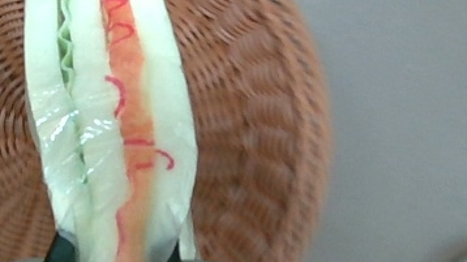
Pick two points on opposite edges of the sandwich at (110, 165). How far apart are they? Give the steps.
Real size ≈ 4.4 cm
Edge pixels: (43, 174), (197, 155)
Size in the image = √((197 - 43)² + (174 - 155)²) = 155 px
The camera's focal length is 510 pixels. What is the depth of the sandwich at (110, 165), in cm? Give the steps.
Distance = focal length · real size / size in the image = 510 · 4.4 / 155 = 14.5 cm
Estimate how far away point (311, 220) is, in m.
0.27
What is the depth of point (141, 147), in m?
0.14
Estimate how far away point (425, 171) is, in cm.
32.3
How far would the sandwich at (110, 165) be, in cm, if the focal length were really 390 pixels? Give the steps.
Distance = focal length · real size / size in the image = 390 · 4.4 / 155 = 11.1 cm
